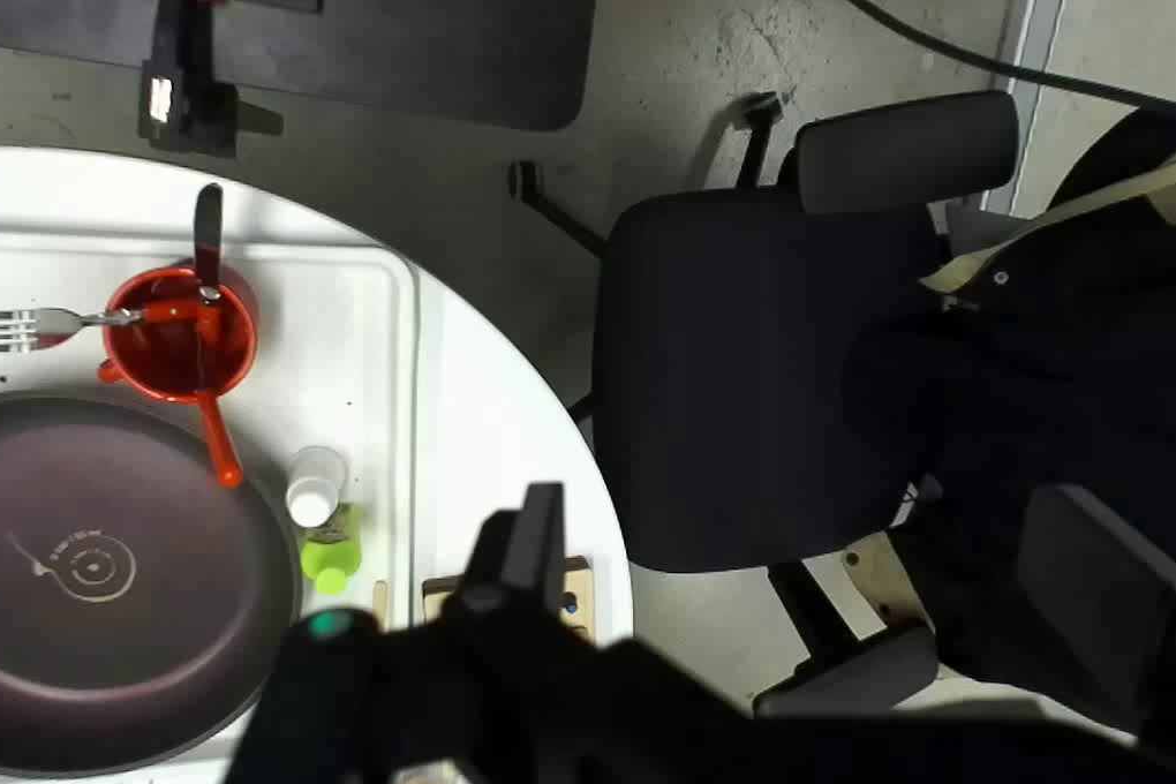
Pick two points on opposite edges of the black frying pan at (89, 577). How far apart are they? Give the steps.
Actual span: about 28.4 cm
Edges: (96, 401), (96, 773)
Span in pixels = 773 - 401 = 372 px
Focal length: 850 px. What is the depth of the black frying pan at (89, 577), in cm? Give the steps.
Distance = focal length * actual span / span in pixels = 850 * 28.4 / 372 = 64.9 cm
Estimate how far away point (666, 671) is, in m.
0.094
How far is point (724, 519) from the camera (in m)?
1.066
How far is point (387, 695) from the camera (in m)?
0.103
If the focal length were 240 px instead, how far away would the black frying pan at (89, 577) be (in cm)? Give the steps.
Distance = focal length * actual span / span in pixels = 240 * 28.4 / 372 = 18.3 cm
